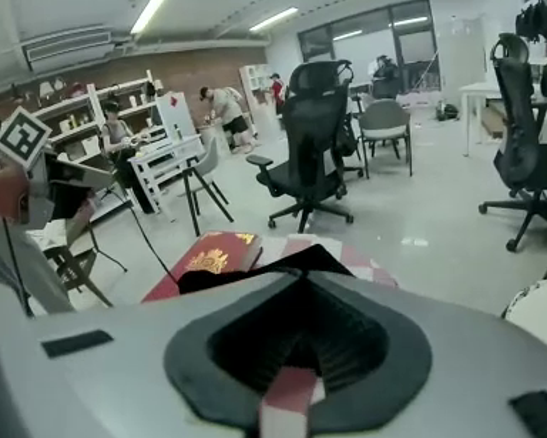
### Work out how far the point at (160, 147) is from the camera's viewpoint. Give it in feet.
8 ft

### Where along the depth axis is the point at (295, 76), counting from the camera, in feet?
3 ft

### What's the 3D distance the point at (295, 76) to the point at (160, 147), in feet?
7 ft

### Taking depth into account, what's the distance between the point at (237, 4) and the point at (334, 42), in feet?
8 ft

